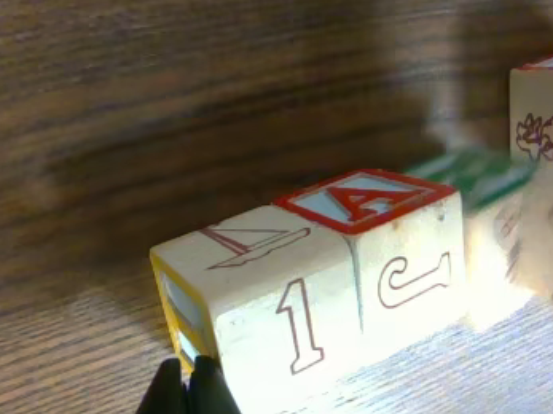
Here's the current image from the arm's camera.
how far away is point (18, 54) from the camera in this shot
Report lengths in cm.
8.9 centimeters.
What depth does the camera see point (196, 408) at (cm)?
7.3 centimeters.
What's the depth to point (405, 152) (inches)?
5.7 inches.
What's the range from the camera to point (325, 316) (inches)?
4.0 inches.
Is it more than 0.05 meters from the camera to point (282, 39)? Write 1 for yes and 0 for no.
1
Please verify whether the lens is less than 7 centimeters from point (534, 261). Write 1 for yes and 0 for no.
0
